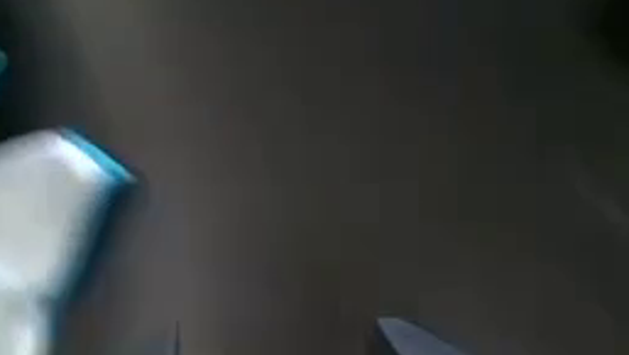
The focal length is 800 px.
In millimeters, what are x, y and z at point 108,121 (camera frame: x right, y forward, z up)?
(-107, 407, 29)

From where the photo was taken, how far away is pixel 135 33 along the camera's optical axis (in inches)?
16.35

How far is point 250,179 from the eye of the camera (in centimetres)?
40.4

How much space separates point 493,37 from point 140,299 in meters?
0.221

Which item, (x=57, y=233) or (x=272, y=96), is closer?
(x=57, y=233)

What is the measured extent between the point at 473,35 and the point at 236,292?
17.6 centimetres

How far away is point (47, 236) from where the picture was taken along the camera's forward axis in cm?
36.5

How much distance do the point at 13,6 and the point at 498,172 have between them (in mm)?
265

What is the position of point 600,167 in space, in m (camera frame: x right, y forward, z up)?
(0.139, 0.410, 0.004)

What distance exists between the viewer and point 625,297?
401mm

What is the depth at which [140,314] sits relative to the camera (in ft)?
1.283

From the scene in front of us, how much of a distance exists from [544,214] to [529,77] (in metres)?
0.069

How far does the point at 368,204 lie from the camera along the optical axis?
404 millimetres

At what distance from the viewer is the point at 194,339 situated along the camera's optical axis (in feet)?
1.281

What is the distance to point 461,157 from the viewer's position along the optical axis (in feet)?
1.343

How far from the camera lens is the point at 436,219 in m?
0.404

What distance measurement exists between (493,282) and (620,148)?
9.1 cm

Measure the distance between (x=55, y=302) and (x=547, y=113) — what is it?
0.263m

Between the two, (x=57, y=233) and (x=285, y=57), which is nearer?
(x=57, y=233)

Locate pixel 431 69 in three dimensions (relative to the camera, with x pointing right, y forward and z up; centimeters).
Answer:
(5.8, 41.6, 5.4)
